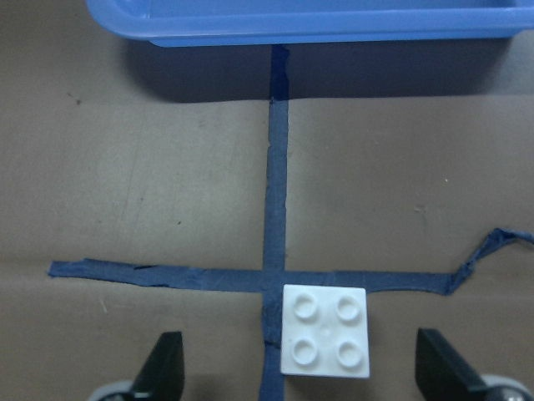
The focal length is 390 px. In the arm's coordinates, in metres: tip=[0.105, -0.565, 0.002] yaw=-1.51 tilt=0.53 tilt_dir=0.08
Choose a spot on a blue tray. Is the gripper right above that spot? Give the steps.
Blue tray: at (168, 22)
Where the gripper would land: (298, 342)
Error right in the image ≈ -0.058 m
Error up in the image ≈ 0.144 m
Image right, in the arm's axes = (cos(yaw), sin(yaw)) = (cos(-1.51), sin(-1.51)) = (0.061, -0.998)
Image up, in the arm's axes = (-sin(yaw), cos(yaw)) = (0.998, 0.061)
Move = error right * image right + error up * image up = -0.058 * (0.061, -0.998) + 0.144 * (0.998, 0.061) = (0.140, 0.067) m
Target = tip + move = (0.105, -0.565) + (0.140, 0.067) = (0.245, -0.498) m
Length of the move = sqrt(0.140^2 + 0.067^2) = 0.155 m
Lined up (within 0.02 m)? 0.155 >= 0.02, so no
